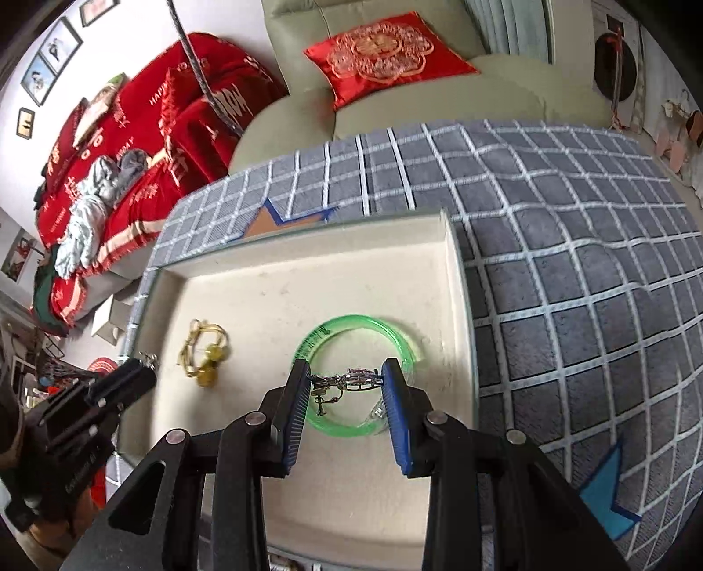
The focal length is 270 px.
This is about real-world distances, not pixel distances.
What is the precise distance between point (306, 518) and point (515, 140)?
0.38m

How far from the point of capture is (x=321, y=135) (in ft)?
1.58

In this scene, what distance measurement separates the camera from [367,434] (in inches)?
5.58

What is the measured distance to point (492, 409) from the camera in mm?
129

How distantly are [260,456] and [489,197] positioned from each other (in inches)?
9.02

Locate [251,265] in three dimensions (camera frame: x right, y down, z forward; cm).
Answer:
(-8.3, -3.1, 23.2)

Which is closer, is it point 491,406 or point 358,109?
point 491,406

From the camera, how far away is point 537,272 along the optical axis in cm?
15.1

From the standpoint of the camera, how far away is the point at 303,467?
14.5 cm

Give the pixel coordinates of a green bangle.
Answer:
(351, 333)

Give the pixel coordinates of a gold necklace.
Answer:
(204, 351)

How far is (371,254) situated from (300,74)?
3.027ft

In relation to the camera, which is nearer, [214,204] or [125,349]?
[125,349]

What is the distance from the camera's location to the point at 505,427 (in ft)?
0.40

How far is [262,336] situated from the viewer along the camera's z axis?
19.7cm

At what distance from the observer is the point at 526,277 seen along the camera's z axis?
0.15 metres

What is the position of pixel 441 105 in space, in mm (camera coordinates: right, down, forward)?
(201, -402, 424)

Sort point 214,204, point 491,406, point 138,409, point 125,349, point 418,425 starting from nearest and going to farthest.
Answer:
point 418,425 < point 491,406 < point 138,409 < point 125,349 < point 214,204

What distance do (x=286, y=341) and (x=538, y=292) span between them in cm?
17.8

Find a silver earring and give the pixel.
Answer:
[346,380]
